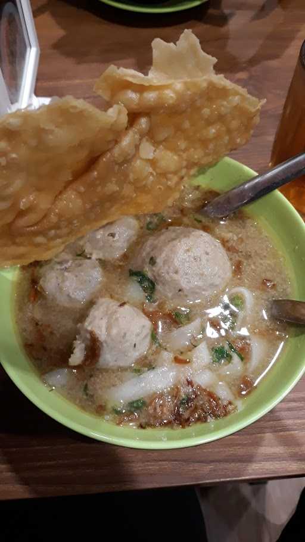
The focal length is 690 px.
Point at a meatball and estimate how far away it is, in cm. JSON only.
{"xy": [184, 264], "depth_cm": 37.2}
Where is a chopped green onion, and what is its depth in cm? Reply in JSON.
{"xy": [144, 283], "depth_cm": 38.8}
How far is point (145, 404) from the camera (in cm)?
35.3
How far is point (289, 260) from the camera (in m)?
0.394
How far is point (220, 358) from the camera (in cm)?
37.0
